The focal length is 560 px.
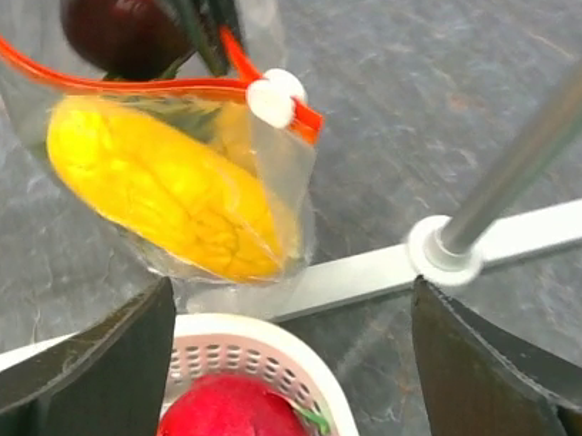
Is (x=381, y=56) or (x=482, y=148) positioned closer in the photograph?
(x=482, y=148)

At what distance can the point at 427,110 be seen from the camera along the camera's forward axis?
1.618 ft

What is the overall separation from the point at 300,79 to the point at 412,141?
0.114 metres

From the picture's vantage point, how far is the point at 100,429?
0.303 ft

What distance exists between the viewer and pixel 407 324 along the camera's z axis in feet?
1.321

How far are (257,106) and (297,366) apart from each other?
0.176 m

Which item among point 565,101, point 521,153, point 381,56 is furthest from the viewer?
point 381,56

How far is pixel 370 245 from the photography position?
1.405 feet

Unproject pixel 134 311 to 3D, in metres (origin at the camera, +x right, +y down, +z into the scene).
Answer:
(-0.034, 0.021, 0.123)

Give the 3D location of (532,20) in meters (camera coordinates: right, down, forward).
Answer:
(0.245, -0.200, 0.558)

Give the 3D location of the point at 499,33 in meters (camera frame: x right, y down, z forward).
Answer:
(0.206, -0.182, 0.545)

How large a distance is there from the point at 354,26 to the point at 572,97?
1.069ft

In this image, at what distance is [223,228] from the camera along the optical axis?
0.783 feet

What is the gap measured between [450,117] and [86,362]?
45.0 cm

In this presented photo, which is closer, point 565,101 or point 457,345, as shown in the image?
point 457,345

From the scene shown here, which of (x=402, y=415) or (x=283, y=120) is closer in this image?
(x=283, y=120)

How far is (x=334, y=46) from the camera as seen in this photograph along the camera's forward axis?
1.698 ft

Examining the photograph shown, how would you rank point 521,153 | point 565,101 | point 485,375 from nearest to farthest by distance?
point 485,375 → point 565,101 → point 521,153

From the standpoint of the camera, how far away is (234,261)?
0.247 meters

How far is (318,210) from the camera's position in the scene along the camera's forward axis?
439mm

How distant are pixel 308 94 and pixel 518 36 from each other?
0.750 feet

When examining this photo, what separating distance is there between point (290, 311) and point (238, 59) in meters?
0.225

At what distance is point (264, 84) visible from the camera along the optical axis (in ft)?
0.538
